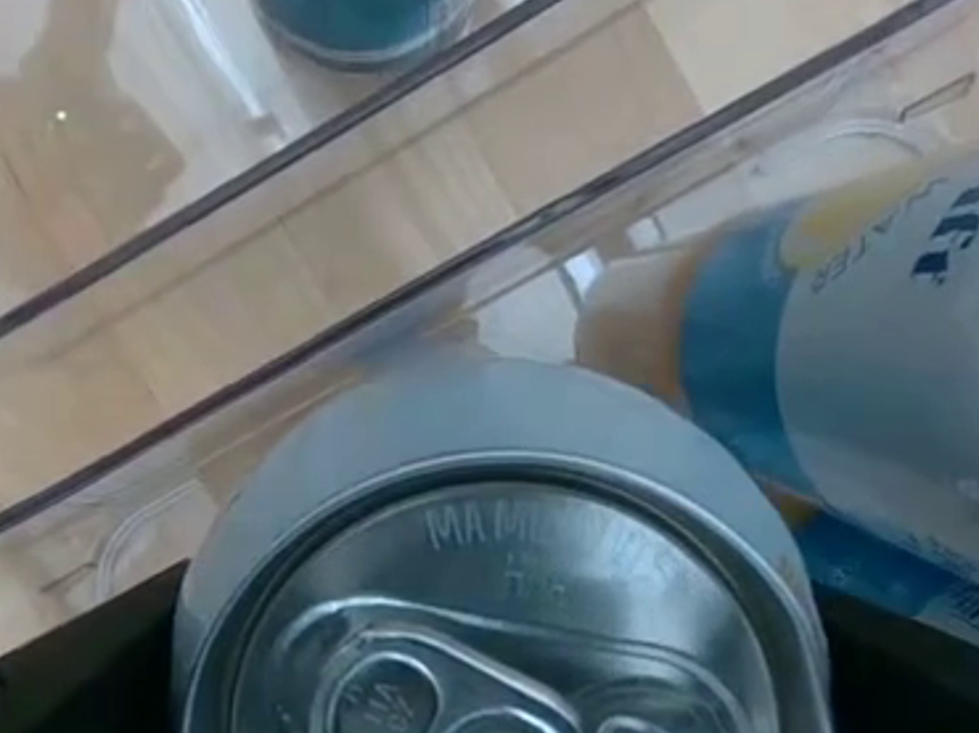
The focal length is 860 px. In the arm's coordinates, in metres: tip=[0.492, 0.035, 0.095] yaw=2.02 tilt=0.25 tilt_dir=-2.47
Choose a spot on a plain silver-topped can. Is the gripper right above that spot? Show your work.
Plain silver-topped can: at (501, 665)
Where the gripper would land: (487, 587)
Error right in the image ≈ -0.001 m
Error up in the image ≈ 0.003 m
Image right, in the arm's axes = (cos(yaw), sin(yaw)) = (cos(2.02), sin(2.02)) = (-0.434, 0.901)
Image up, in the arm's axes = (-sin(yaw), cos(yaw)) = (-0.901, -0.434)
Move = error right * image right + error up * image up = -0.001 * (-0.434, 0.901) + 0.003 * (-0.901, -0.434) = (-0.002, -0.002) m
Target = tip + move = (0.492, 0.035) + (-0.002, -0.002) = (0.490, 0.033) m
Distance to move = sqrt((-0.002)^2 + (-0.002)^2) = 0.003 m
Lined up (within 0.02 m)? 0.003 < 0.02, so yes
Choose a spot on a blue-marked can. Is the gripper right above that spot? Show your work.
Blue-marked can: at (956, 342)
Where the gripper would land: (487, 587)
Error right in the image ≈ 0.053 m
Error up in the image ≈ 0.031 m
Image right, in the arm's axes = (cos(yaw), sin(yaw)) = (cos(2.02), sin(2.02)) = (-0.434, 0.901)
Image up, in the arm's axes = (-sin(yaw), cos(yaw)) = (-0.901, -0.434)
Move = error right * image right + error up * image up = 0.053 * (-0.434, 0.901) + 0.031 * (-0.901, -0.434) = (-0.051, 0.034) m
Target = tip + move = (0.492, 0.035) + (-0.051, 0.034) = (0.441, 0.069) m
Distance to move = sqrt((-0.051)^2 + 0.034^2) = 0.061 m
Lined up (within 0.02 m)? 0.061 >= 0.02, so no
